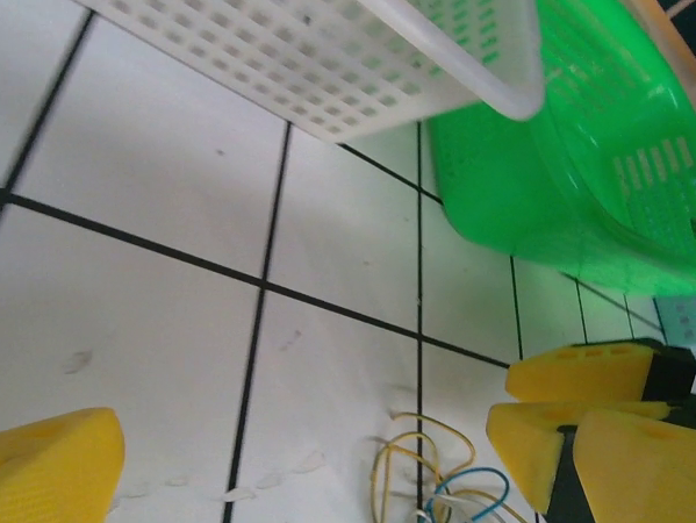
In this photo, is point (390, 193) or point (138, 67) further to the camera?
point (390, 193)

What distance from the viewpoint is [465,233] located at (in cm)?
30.6

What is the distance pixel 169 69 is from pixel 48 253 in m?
0.104

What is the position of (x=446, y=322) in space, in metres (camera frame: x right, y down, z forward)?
(0.059, 0.037, 0.276)

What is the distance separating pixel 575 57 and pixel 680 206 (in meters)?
0.192

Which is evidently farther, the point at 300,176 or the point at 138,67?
the point at 300,176

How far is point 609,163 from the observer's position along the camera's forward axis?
0.530 m

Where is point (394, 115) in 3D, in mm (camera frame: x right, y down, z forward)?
(21, -66, 210)

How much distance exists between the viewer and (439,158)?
0.312 metres

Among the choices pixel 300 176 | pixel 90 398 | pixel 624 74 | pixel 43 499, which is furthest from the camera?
pixel 624 74

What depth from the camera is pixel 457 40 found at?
235 mm

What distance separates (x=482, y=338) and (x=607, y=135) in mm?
367

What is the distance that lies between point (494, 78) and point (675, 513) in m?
0.146

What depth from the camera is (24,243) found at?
0.151 m

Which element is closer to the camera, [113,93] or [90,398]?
[90,398]

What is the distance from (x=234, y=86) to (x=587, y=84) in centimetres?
39.7

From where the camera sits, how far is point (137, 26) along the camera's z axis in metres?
0.196

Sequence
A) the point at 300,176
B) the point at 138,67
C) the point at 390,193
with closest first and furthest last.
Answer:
1. the point at 138,67
2. the point at 300,176
3. the point at 390,193

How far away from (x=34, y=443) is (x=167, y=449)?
9.3 centimetres

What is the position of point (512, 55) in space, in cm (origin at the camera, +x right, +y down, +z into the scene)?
(7.5, -9.4, 20.9)

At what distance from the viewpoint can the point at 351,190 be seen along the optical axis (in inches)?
10.27

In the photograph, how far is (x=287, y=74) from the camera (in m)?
0.200

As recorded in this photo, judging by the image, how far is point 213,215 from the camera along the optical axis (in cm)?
19.9
